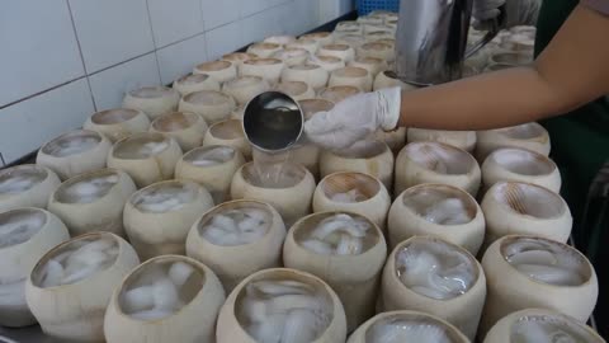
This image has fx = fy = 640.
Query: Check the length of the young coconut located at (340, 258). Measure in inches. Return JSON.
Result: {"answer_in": 5.0}
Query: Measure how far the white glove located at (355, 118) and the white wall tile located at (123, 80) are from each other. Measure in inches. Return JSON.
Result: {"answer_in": 18.3}
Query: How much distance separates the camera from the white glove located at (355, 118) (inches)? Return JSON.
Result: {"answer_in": 34.5}
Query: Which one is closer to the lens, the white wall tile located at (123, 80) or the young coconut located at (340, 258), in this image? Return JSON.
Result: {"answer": "young coconut"}
